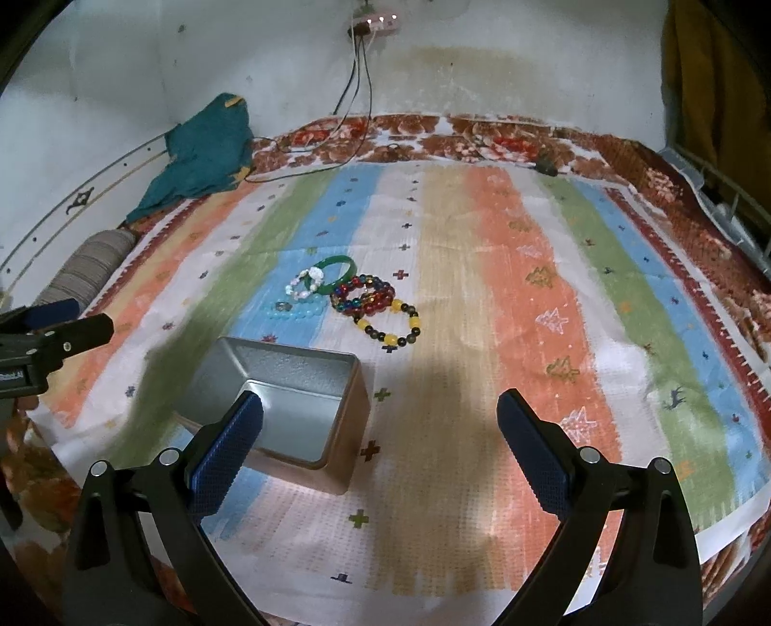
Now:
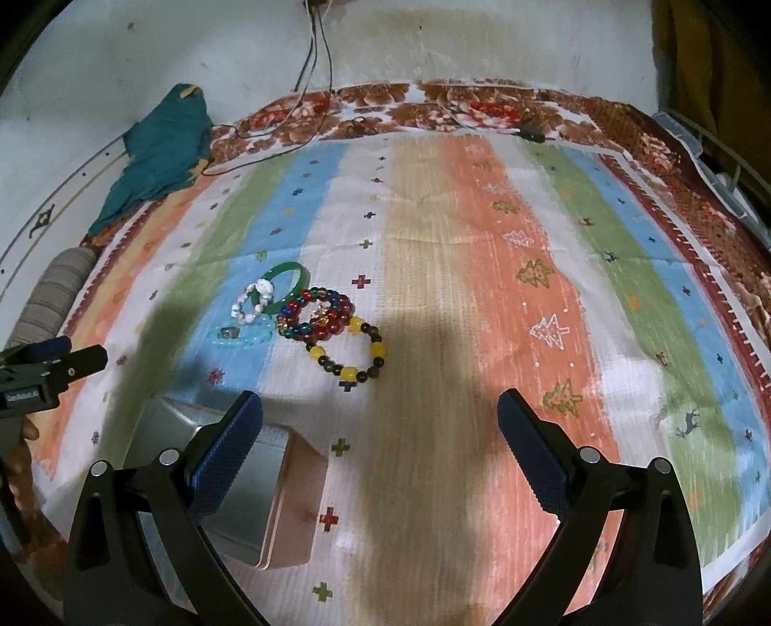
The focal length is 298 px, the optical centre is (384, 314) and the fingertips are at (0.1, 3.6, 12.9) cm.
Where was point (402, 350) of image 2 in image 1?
[434, 325]
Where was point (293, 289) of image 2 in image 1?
[342, 276]
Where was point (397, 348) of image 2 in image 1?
[430, 324]
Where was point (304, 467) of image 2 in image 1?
[353, 411]
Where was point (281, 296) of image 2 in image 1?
[331, 281]
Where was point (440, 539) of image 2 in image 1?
[464, 471]
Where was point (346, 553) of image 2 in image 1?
[385, 477]
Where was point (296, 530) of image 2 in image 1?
[341, 463]
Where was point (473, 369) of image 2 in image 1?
[490, 343]
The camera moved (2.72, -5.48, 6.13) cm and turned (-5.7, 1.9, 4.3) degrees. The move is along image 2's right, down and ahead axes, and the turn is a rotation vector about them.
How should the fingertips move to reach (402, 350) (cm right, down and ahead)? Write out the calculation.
Match in image 1: (434, 325)
Lens distortion: small
Without the rotation = (434, 325) rotated by (5.7, -1.9, -4.3) degrees = (424, 292)
Disparity in y = 292 − 350 = -58 px
Pixels from centre = 292 − 314 = -22 px
Depth = (focal length × move down − pixels from centre × move ahead) / disparity = (298 × (-5.48) − (-22) × 6.13) / (-58) = (-1633.04 − (-134.86)) / (-58) = -1498.18 / (-58) = 25.8 cm
Right of the camera = (x − centre x) × depth / focal length = (402 − 384) × 25.8 / 298 = 1.6 cm
Down from the camera = (y − centre y) × depth / focal length = (350 − 314) × 25.8 / 298 = 3.1 cm
Offset = (right, down, depth) − fingertips = (1.6, 3.1, 25.8) − (0.1, 3.6, 12.9) = (1.5, -0.5, 12.9) cm
Between the fingers? no
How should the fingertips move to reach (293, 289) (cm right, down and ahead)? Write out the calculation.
Match in image 1: (342, 276)
Lens distortion: small
Without the rotation = (342, 276) rotated by (5.7, -1.9, -4.3) degrees = (327, 249)
Disparity in y = 249 − 289 = -40 px
Pixels from centre = 249 − 314 = -65 px
Depth = (focal length × move down − pixels from centre × move ahead) / disparity = (298 × (-5.48) − (-65) × 6.13) / (-40) = (-1633.04 − (-398.45)) / (-40) = -1234.59 / (-40) = 30.9 cm
Right of the camera ≈ -9.8 cm
Down from the camera ≈ -2.7 cm
Offset = (right, down, depth) − fingertips = (-9.8, -2.7, 30.9) − (0.1, 3.6, 12.9) = (-9.9, -6.3, 18.0) cm
Between the fingers? no
